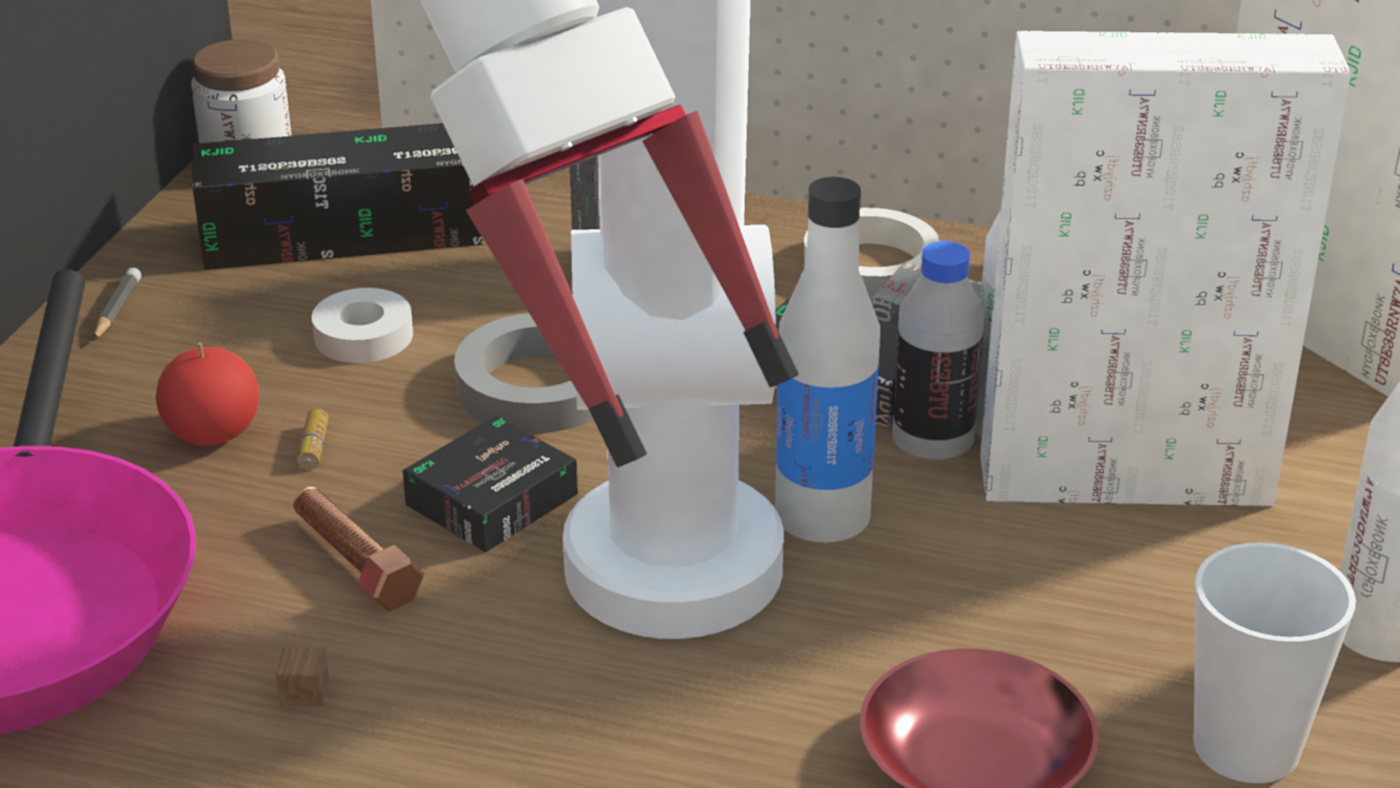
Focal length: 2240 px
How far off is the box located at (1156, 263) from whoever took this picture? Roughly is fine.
The camera is separated from the box located at (1156, 263) by 4 ft.
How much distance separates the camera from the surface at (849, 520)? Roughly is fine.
The z-distance from the camera to the surface at (849, 520) is 5 ft.
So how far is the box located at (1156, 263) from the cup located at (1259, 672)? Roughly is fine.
Measured in 3D, the distance from the box located at (1156, 263) to the cup located at (1259, 672) is 1 ft.
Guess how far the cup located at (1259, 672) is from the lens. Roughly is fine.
The camera sees the cup located at (1259, 672) at a depth of 4 ft.
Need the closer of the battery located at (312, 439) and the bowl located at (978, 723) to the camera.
When the battery located at (312, 439) and the bowl located at (978, 723) are compared by distance to the camera, the closer is the bowl.
